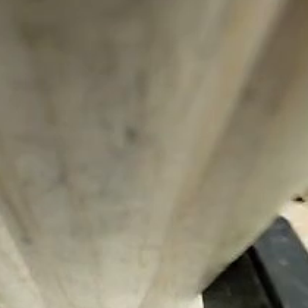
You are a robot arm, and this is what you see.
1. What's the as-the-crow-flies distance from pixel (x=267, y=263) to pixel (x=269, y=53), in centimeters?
roughly 3.3 cm
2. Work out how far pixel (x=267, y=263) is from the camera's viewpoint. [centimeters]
roughly 6.6 cm
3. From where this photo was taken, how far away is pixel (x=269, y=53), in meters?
roughly 0.045 m
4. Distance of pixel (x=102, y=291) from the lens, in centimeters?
roughly 7.3 cm
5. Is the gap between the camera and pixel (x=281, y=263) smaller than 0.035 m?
no
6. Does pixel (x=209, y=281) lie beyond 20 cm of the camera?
no
